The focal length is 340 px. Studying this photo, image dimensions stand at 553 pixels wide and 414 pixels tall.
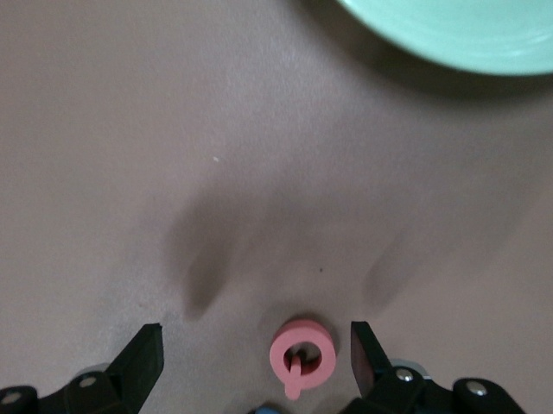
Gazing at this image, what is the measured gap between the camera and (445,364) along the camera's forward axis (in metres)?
0.171

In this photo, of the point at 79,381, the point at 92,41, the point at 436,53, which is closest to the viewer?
the point at 79,381

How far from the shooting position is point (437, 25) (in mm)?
142

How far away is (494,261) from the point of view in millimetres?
163

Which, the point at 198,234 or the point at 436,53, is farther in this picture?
the point at 198,234

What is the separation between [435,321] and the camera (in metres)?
0.168

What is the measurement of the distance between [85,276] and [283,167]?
114 millimetres

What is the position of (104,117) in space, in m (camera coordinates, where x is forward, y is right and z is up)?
(0.157, -0.082, 0.043)

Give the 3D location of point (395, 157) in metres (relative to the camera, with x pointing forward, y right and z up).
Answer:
(0.157, 0.055, 0.024)

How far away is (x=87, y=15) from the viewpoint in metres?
0.151

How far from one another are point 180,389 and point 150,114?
0.141 meters

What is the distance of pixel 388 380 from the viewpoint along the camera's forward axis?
103mm

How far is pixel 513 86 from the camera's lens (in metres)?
0.151

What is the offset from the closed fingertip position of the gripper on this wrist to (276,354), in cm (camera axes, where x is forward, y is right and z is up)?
(0.1, 1.0, -1.3)

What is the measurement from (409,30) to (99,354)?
0.686 ft

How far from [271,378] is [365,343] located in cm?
6.9

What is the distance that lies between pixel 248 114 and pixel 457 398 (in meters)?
0.133

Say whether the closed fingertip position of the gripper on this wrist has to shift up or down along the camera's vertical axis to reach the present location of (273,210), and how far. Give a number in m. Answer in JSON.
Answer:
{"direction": "up", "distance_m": 0.059}

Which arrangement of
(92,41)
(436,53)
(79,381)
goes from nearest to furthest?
(79,381) < (436,53) < (92,41)

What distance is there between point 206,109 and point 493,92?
0.133 m

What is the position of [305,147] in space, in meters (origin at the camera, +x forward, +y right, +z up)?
(0.157, 0.013, 0.028)

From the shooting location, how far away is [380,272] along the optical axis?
0.165m

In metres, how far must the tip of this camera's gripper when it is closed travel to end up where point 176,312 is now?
0.042

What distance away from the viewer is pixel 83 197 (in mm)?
162

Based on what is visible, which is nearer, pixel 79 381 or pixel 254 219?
pixel 79 381

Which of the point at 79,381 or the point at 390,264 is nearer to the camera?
the point at 79,381

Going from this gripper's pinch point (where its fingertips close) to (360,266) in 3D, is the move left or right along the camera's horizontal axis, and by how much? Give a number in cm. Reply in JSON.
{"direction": "right", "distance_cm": 5.1}
